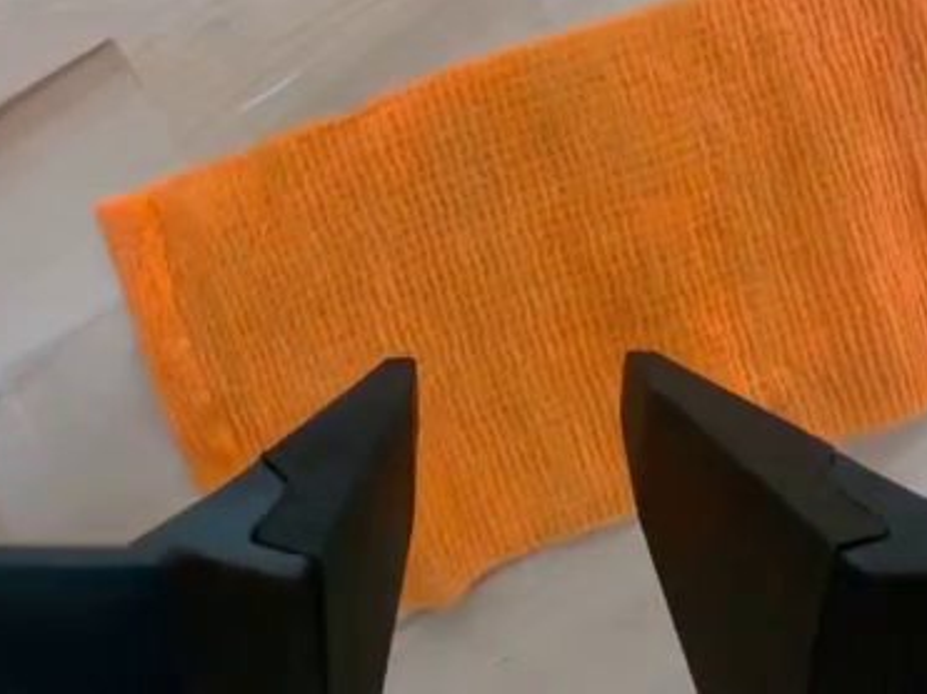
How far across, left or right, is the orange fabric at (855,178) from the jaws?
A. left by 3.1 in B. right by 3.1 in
B
